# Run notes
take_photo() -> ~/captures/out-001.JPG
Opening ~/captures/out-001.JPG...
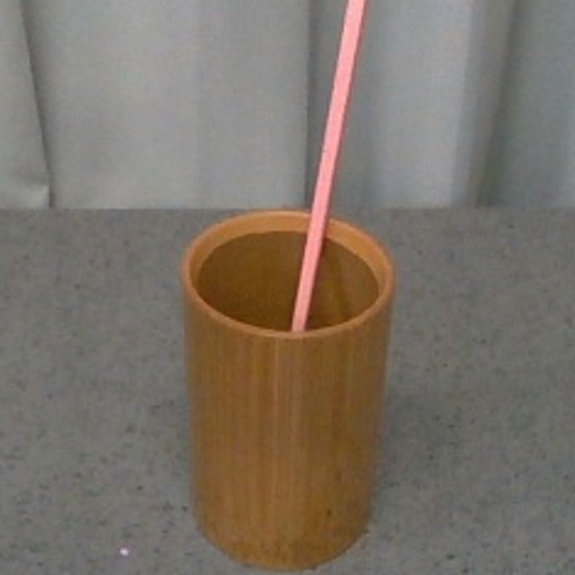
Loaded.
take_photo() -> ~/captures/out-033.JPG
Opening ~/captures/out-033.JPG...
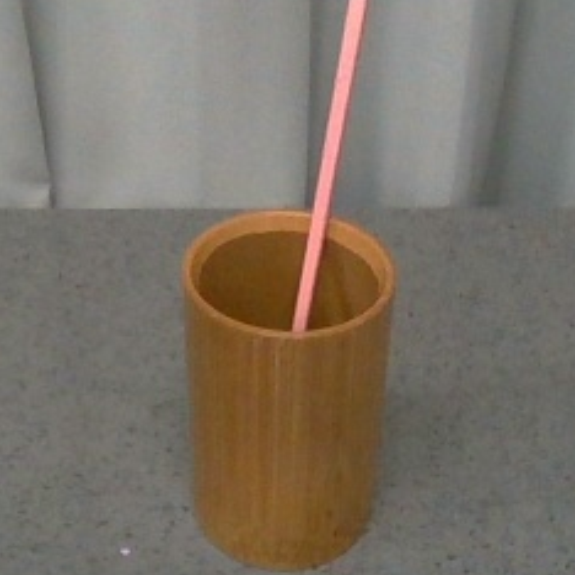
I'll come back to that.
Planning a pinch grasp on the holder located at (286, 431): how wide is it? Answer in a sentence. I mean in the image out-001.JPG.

The holder located at (286, 431) is roughly 75 millimetres across.

